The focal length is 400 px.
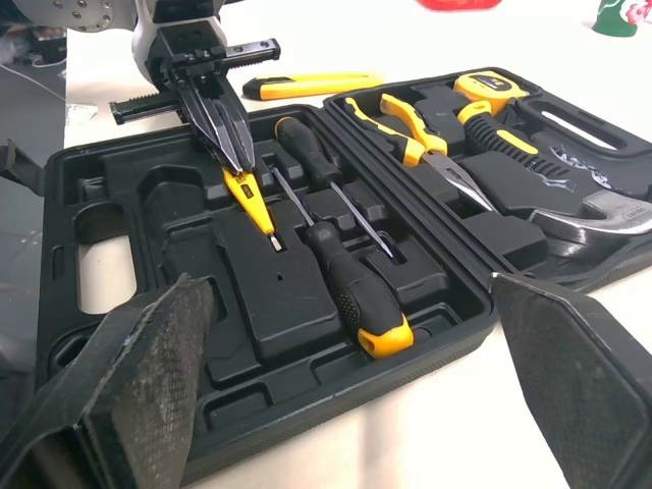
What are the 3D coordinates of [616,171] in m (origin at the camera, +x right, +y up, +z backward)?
(0.187, 0.050, -0.260)

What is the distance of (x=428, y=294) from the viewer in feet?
0.650

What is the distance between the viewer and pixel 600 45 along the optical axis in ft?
1.718

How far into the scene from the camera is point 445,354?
0.169 meters

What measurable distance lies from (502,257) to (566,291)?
0.129 meters

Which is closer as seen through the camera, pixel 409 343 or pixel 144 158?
pixel 409 343

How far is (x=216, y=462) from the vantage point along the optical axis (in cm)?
13.8

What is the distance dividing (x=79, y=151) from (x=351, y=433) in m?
0.250

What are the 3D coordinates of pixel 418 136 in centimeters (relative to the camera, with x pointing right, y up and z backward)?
(6.4, 8.1, -29.0)

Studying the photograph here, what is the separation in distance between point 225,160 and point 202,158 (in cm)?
3.2

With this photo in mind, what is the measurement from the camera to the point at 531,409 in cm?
8.5

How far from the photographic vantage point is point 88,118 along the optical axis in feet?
1.175

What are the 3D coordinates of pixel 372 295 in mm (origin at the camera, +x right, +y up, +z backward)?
(20, -22, -183)

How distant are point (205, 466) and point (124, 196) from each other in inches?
6.73

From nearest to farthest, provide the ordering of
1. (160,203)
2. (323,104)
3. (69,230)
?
1. (69,230)
2. (160,203)
3. (323,104)

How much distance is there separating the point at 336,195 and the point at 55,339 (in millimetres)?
160

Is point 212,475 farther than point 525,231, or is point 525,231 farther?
point 525,231

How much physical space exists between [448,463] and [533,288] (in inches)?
4.00

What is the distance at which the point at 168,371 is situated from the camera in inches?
2.75

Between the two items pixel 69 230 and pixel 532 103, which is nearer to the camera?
pixel 69 230

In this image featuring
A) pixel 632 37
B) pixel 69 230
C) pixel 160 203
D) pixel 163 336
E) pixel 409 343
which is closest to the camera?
pixel 163 336

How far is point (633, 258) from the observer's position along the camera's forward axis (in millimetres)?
200

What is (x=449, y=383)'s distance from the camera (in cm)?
17.5
